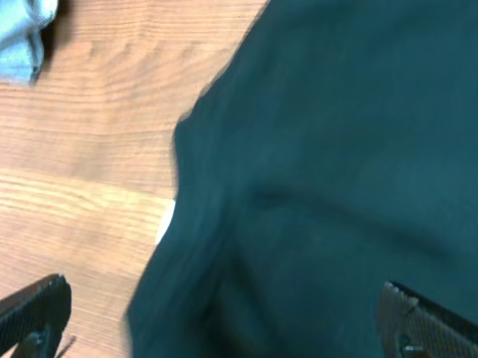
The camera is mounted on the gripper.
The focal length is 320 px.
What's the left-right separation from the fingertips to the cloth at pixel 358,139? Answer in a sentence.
The left/right displacement of the cloth at pixel 358,139 relative to the tool tip is 8.8cm right.
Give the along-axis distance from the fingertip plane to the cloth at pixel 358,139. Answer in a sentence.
Looking down the gripper's axis, the fingertips are behind the cloth at pixel 358,139 by 13.3cm.
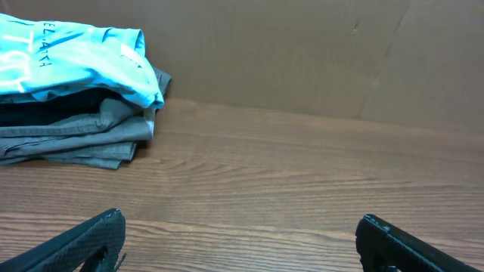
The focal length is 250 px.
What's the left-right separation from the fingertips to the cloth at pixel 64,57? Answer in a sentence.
The left/right displacement of the cloth at pixel 64,57 relative to the tool tip is 24.4cm left.
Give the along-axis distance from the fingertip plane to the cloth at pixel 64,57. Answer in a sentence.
Looking down the gripper's axis, the fingertips are behind the cloth at pixel 64,57 by 27.5cm.
